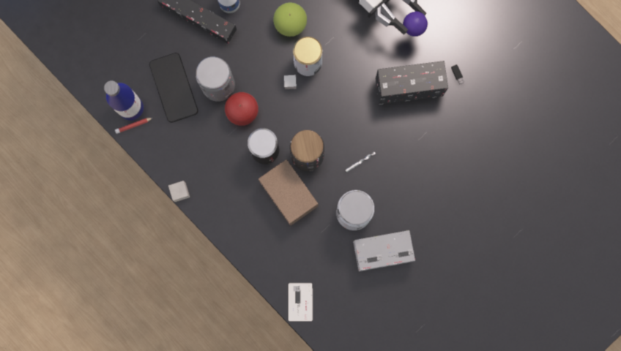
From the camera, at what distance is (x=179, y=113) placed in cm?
239.3

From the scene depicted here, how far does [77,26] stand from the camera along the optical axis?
242.7 cm

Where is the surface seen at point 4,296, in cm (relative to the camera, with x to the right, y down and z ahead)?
(-89.3, 35.4, 299.5)

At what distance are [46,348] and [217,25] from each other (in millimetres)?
1174

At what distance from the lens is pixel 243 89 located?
7.897 feet

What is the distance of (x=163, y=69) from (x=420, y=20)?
0.610 m

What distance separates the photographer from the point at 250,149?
7.440 feet

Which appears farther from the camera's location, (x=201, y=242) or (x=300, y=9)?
(x=201, y=242)

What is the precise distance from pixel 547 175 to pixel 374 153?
0.404 m

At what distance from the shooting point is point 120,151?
9.986 ft

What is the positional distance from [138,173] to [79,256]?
296 millimetres

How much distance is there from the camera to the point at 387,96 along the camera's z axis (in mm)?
2319

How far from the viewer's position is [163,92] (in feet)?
7.870

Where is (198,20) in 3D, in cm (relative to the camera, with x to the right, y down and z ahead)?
(-26.2, -36.2, 238.5)

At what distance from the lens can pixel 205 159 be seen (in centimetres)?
238.8

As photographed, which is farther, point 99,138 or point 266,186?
point 99,138

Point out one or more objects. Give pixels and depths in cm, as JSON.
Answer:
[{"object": "jar", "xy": [307, 150], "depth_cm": 224.0}, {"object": "card", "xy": [300, 302], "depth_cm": 234.6}]

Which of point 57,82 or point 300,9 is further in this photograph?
point 57,82
